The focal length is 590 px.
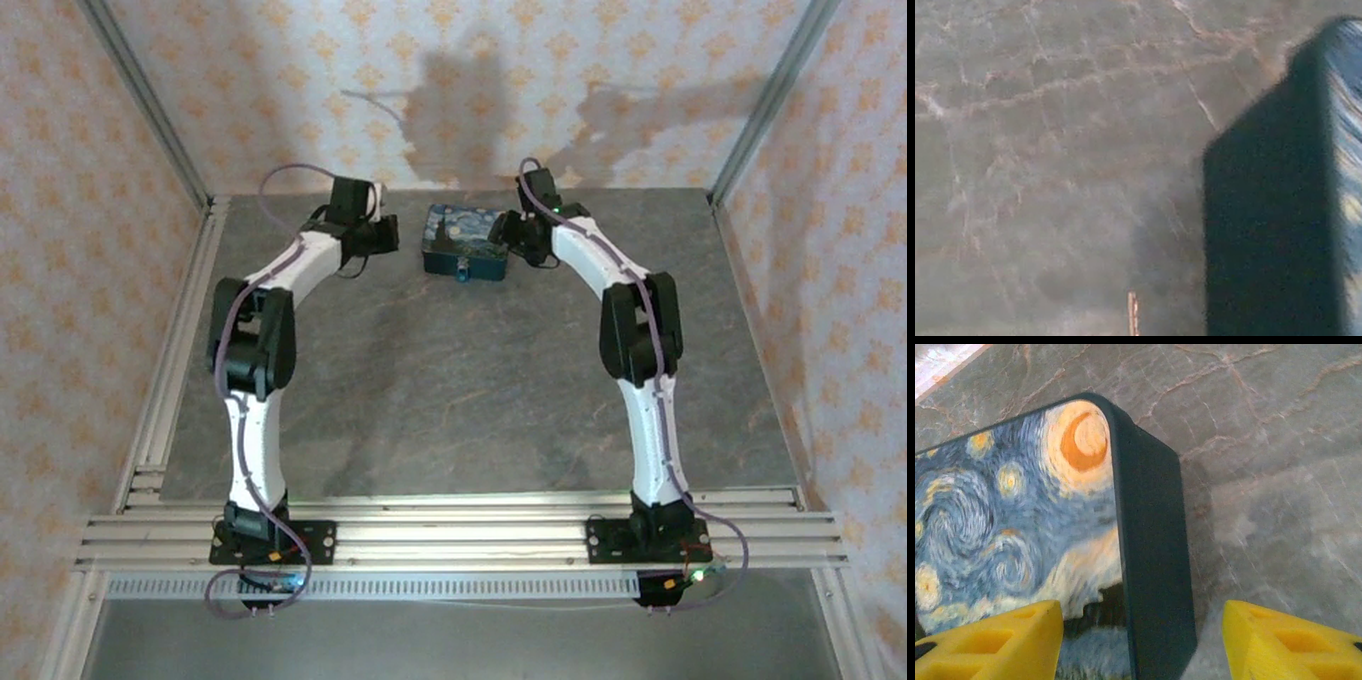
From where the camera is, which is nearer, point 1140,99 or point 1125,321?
point 1125,321

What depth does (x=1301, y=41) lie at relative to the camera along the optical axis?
0.263m

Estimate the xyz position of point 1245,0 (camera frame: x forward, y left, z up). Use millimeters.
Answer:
(261, -45, 70)

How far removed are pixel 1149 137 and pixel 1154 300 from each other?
0.060 metres

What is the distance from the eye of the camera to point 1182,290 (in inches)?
7.91

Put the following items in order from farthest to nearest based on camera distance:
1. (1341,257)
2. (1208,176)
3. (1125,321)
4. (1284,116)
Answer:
(1208,176)
(1125,321)
(1284,116)
(1341,257)

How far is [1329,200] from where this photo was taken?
14.2 cm

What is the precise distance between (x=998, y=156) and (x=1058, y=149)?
0.021m

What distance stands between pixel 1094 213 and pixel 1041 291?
0.107 feet

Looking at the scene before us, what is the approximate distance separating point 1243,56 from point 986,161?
11.6 centimetres

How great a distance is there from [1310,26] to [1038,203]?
15.0cm

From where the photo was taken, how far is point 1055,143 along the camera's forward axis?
206mm

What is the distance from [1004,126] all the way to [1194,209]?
2.87 inches

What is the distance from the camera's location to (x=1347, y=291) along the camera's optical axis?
133mm

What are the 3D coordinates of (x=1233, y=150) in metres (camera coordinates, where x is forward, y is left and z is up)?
(0.198, -0.031, 0.005)

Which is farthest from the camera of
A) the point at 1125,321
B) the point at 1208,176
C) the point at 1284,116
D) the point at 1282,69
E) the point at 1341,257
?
the point at 1282,69

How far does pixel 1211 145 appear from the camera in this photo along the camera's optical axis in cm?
21.8

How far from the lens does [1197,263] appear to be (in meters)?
0.207

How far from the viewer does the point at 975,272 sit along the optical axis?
0.590ft

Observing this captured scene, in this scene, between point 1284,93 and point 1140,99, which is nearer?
point 1284,93

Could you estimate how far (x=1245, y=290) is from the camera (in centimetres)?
17.5

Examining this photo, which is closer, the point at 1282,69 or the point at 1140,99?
the point at 1140,99

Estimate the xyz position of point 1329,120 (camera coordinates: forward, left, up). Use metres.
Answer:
(0.150, -0.047, 0.011)
